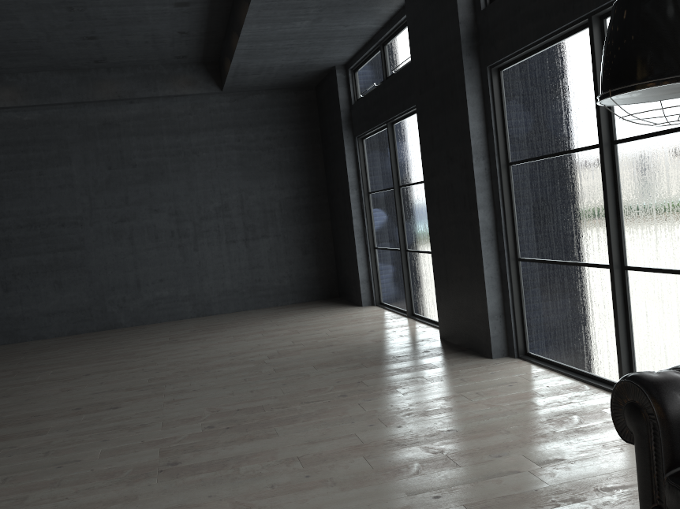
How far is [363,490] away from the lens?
3.80 m

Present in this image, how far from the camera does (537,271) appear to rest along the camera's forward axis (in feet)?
19.9

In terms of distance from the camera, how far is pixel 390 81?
897 cm

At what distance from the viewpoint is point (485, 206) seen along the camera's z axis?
255 inches

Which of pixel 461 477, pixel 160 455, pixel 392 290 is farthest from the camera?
pixel 392 290

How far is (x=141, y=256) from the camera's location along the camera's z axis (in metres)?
12.0

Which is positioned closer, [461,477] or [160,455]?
[461,477]

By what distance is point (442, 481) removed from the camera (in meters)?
3.79

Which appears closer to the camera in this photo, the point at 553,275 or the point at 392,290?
the point at 553,275

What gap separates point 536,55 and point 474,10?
1012 mm

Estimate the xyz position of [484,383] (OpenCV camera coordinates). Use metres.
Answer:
(1.19, 1.06, 5.72)

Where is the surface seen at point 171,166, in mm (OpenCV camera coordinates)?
(-2884, -1505, 12021)

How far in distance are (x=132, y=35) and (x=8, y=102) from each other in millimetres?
2798

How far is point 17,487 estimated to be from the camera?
4.49 metres

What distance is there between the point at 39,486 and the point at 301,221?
845cm

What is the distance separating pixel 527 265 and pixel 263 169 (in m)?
7.03

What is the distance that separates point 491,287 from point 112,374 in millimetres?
4357

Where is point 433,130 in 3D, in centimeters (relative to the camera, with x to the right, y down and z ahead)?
(97, -129, 728)

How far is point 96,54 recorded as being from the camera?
35.1ft

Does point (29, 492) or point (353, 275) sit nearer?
point (29, 492)

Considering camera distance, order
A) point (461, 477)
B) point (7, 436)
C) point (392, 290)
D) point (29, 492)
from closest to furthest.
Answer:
1. point (461, 477)
2. point (29, 492)
3. point (7, 436)
4. point (392, 290)

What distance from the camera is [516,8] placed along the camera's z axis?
5677 millimetres

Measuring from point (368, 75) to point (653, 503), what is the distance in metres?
8.46
